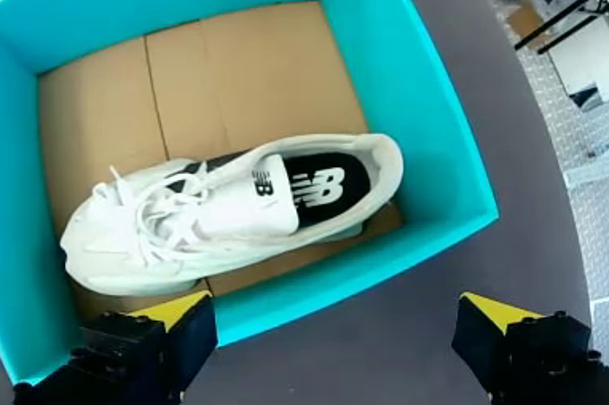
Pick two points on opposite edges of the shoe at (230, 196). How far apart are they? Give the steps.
Actual span: about 7.6 cm
Edge pixels: (223, 158), (243, 266)
Apparent span = sqrt((243 - 223)^2 + (266 - 158)^2) = 110 px
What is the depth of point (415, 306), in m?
0.343
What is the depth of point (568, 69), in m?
1.650
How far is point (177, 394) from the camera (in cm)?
7.4
